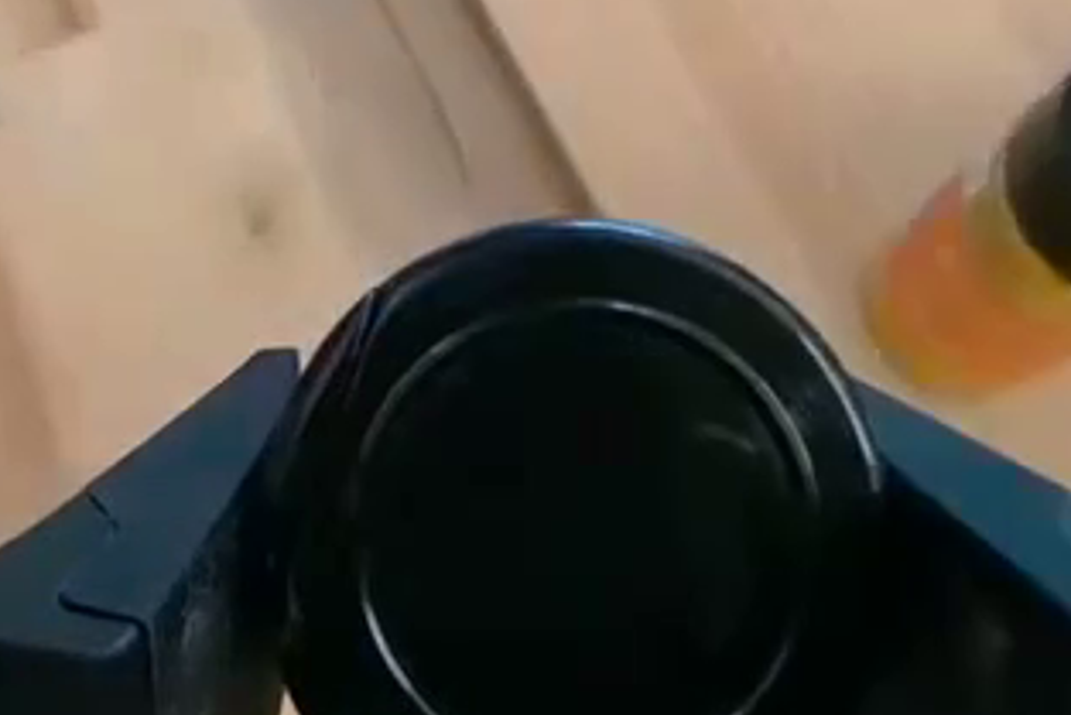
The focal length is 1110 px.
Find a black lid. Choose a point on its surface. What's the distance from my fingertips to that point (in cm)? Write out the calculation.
Where the fingertips would meet: at (541, 397), depth ~ 10.9 cm
Black lid: at (576, 490), depth ~ 7.9 cm
Ahead = object depth - fingertip depth = 7.9 - 10.9 = -3.0 cm
Right of the fingertips ~ 0.0 cm
Down from the fingertips ~ 0.2 cm
Distance = sqrt(ahead**2 + right**2 + down**2) = sqrt((-3.0)**2 + 0.0**2 + 0.2**2) = 3.0 cm
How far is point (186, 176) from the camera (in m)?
0.359
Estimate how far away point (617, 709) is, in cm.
7.8
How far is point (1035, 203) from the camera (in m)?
0.190
